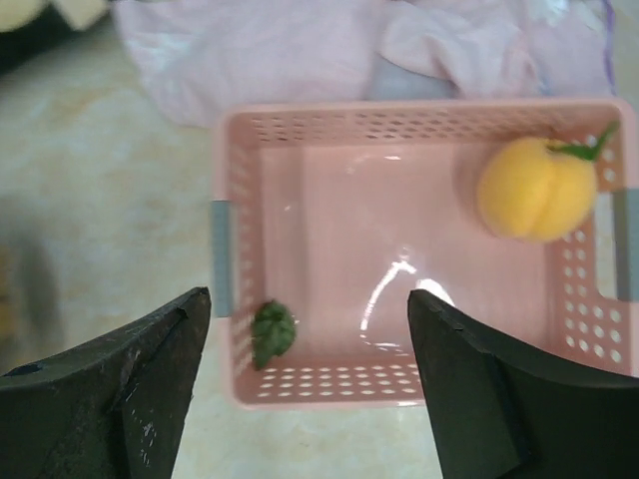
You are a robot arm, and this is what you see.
(1) Work out how far point (483, 280) is from the camera's viewpoint.
Solution: 34.8 cm
(2) Pick the farther one: point (474, 167) or point (315, 88).
Solution: point (474, 167)
(3) Judging by depth only, is point (194, 96) nearer to the viewer than point (218, 173)?
Solution: no
(4) What's the depth to point (621, 309)?
Solution: 27.6 cm
